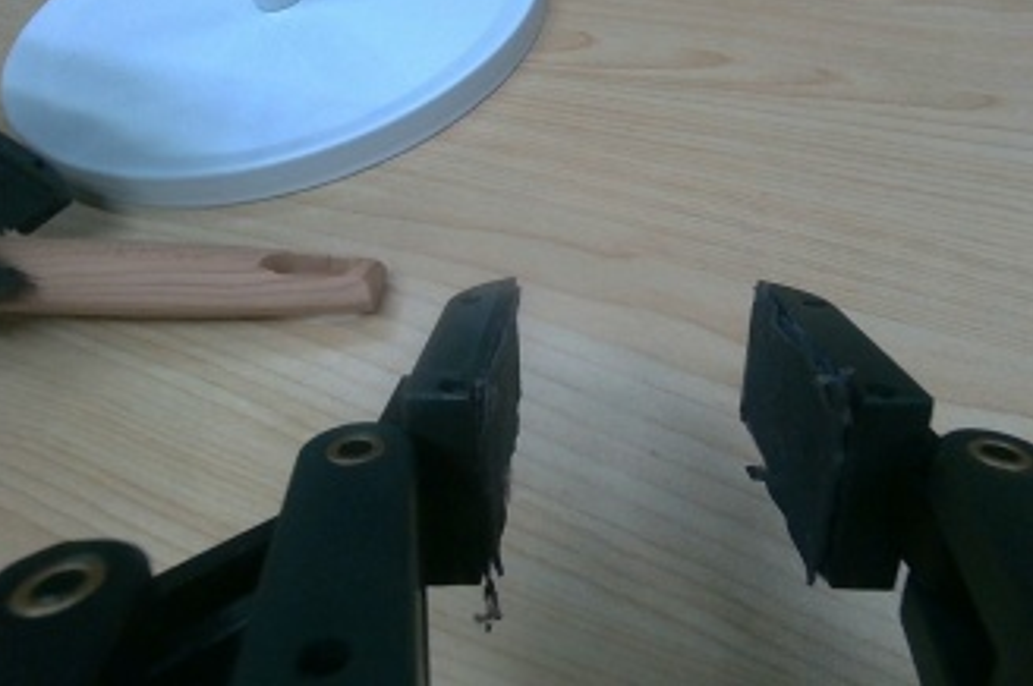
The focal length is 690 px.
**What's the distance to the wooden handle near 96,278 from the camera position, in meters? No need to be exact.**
Roughly 0.18 meters.

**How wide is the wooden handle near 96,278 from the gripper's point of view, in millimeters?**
Roughly 18 millimeters.

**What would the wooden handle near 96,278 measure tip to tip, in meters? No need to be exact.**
Roughly 0.09 meters.

